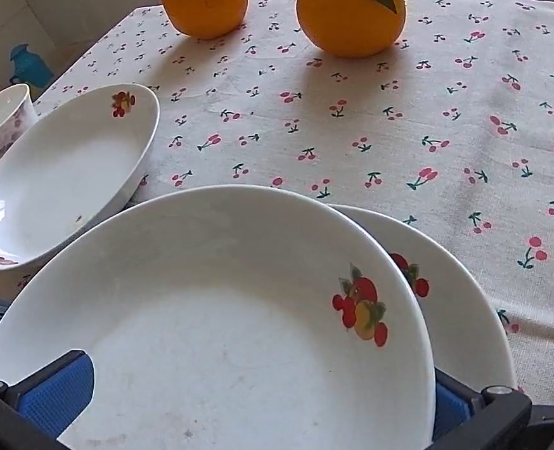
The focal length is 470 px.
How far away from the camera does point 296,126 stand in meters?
0.306

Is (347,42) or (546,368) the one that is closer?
(546,368)

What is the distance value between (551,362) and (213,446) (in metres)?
0.136

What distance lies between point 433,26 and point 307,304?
0.281 meters

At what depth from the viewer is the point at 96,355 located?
0.175m

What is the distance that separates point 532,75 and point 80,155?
0.355 meters

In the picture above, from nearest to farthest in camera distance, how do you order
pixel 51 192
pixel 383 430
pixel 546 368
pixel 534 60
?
pixel 383 430 < pixel 546 368 < pixel 534 60 < pixel 51 192

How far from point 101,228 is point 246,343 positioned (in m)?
0.076

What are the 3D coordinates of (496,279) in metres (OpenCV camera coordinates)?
(0.099, 0.023, 0.196)

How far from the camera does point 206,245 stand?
0.593ft

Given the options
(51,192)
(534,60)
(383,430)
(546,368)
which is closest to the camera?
(383,430)

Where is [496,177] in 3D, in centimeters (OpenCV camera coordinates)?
(11.6, -2.6, 23.0)

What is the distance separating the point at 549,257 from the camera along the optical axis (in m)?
0.193

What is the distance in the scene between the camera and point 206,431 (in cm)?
14.7

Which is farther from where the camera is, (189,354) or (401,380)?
(189,354)

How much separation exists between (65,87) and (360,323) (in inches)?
18.94

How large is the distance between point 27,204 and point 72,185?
0.152 feet

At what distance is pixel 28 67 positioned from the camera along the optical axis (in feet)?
5.097

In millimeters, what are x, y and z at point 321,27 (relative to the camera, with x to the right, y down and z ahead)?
(33, -141, 316)

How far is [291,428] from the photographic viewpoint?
14.0 centimetres

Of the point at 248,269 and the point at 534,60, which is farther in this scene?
the point at 534,60

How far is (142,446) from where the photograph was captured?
0.482ft

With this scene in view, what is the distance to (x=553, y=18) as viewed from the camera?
30.3 centimetres
